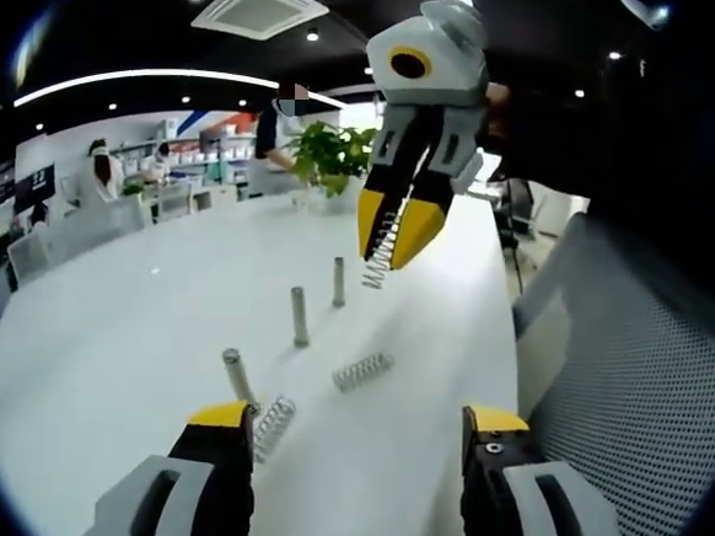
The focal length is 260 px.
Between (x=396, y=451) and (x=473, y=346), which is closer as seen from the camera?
(x=396, y=451)

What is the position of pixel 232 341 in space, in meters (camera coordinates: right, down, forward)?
(-0.127, 0.072, 0.235)

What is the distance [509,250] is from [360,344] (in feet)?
10.56

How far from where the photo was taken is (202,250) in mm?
511

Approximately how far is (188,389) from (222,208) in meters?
1.10

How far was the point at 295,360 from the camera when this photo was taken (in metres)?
0.22

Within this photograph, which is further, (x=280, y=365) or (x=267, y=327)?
(x=267, y=327)

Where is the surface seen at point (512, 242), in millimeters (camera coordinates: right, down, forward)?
(1836, -326, 2678)

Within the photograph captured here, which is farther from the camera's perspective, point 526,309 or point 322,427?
point 526,309

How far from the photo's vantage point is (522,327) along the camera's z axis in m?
0.29

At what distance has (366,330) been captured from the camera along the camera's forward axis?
0.27 m

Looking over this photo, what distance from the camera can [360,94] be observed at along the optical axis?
183.73 inches

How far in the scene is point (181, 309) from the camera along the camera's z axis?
0.28 m

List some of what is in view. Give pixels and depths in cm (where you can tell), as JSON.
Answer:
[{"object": "mesh chair", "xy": [639, 389]}, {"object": "spring", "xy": [381, 258], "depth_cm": 17.6}]

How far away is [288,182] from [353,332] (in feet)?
4.86

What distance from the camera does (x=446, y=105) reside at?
0.504 feet

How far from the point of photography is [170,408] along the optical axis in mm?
143

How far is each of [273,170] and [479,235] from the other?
130.8 cm
